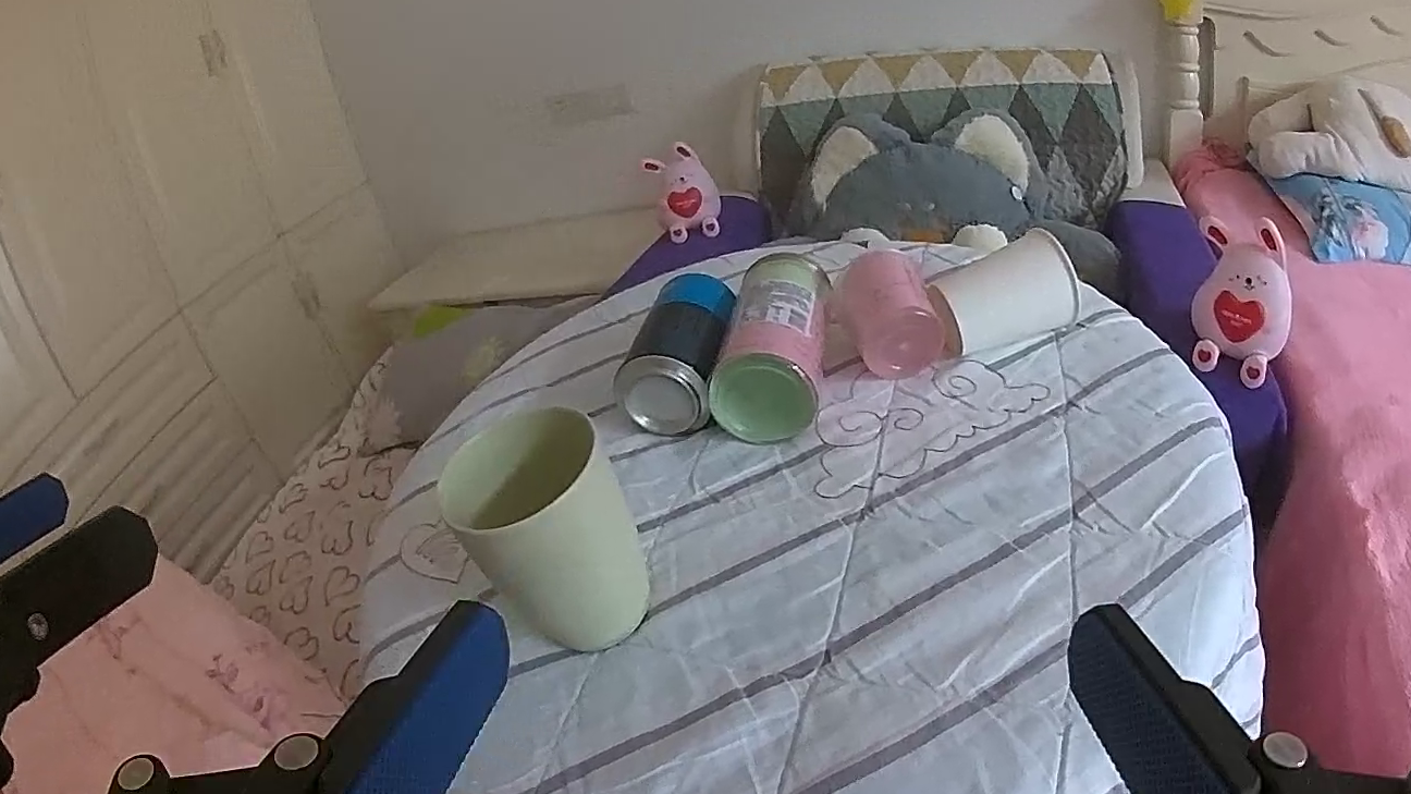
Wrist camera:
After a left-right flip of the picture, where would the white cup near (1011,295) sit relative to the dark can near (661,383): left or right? left
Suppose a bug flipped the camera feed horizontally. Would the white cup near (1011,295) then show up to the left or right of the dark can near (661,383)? left
